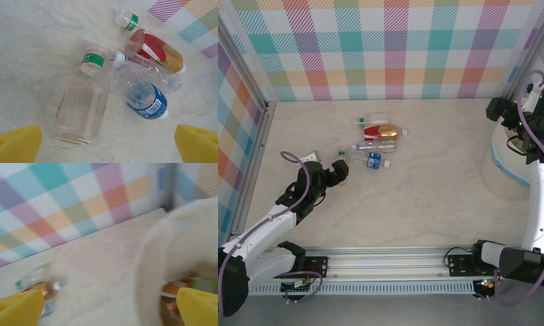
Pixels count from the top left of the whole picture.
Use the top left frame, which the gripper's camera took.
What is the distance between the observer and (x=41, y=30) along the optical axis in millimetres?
234

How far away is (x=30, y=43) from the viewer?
21.5 cm

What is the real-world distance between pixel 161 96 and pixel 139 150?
0.11m

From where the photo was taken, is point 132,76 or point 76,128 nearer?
point 76,128

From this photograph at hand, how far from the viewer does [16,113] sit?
17.2 cm

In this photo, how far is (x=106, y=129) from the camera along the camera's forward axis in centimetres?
23.0

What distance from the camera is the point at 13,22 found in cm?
21.3

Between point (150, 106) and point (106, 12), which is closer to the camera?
point (150, 106)

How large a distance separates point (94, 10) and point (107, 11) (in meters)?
0.04

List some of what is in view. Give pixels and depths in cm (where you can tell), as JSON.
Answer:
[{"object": "crumpled clear bottle", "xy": [149, 73]}, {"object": "small green-labelled bottle", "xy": [126, 19], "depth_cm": 32.0}, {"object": "blue-labelled bottle", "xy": [149, 100], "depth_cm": 22.3}, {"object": "clear green-banded bottle", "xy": [83, 102]}, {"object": "red-labelled bottle", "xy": [156, 51], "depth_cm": 29.1}]

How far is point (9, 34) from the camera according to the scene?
20.3 centimetres

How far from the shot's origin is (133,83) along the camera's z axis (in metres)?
0.20

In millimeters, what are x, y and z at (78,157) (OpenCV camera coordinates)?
(-41, 109, 191)

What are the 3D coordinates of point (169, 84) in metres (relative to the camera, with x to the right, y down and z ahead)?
(0.145, 0.005, 0.310)

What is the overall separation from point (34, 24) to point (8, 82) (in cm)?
11.5

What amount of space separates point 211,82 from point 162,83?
39.8 cm

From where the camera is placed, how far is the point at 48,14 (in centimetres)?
25.4

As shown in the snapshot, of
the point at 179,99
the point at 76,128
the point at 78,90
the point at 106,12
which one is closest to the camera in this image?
the point at 76,128
